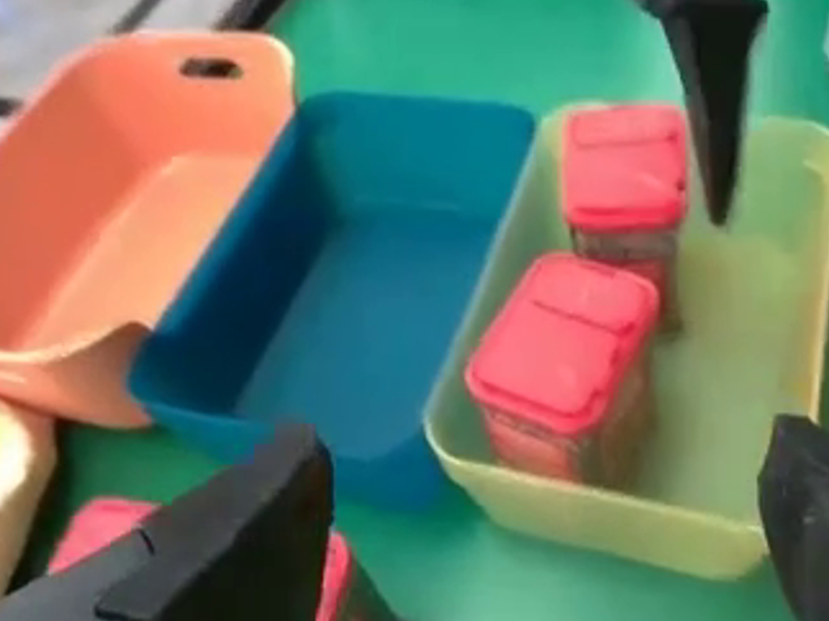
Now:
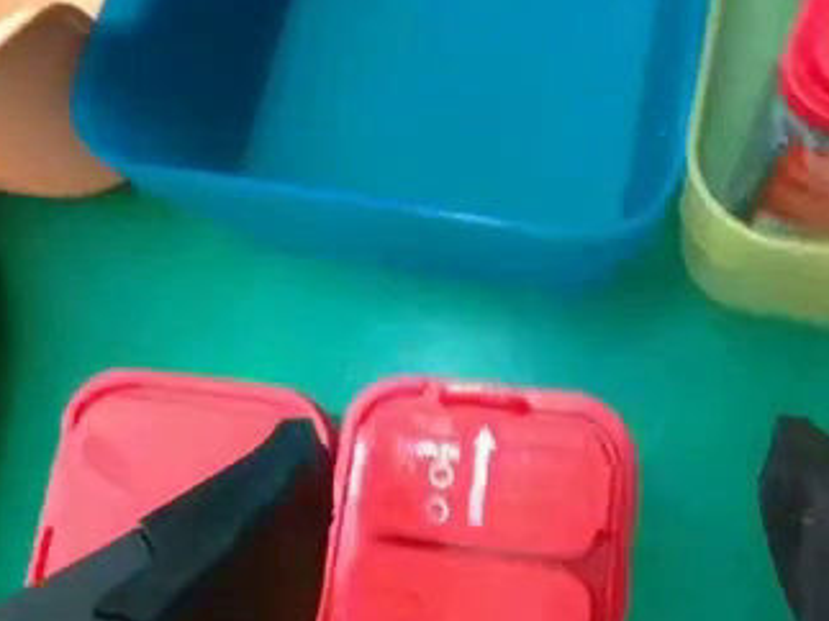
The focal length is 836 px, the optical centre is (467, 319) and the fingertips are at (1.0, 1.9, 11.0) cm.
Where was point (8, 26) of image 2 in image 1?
[107, 333]
